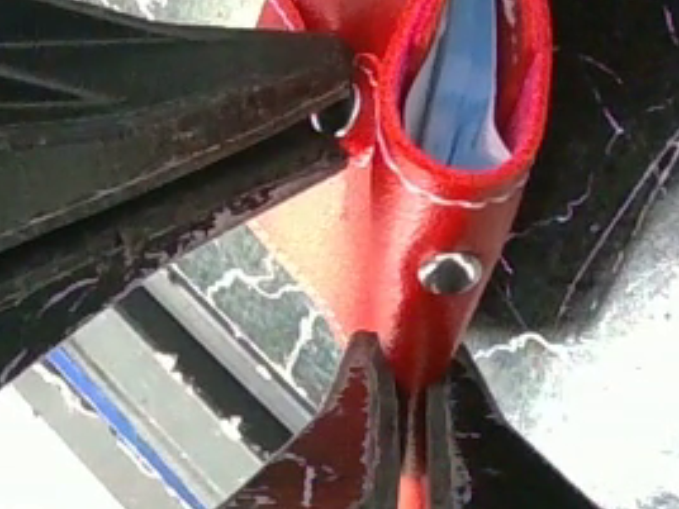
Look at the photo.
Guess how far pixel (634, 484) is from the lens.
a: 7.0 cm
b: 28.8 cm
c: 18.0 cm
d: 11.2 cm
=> c
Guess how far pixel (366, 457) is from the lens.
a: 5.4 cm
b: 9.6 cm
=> b
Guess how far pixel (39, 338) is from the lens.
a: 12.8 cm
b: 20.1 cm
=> a
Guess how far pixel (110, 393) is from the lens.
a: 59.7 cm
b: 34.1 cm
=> b
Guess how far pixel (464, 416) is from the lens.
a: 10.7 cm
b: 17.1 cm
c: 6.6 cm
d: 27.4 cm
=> a
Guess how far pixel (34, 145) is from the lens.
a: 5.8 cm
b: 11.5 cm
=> b
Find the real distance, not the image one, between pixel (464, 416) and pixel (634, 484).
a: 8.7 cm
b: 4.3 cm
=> a
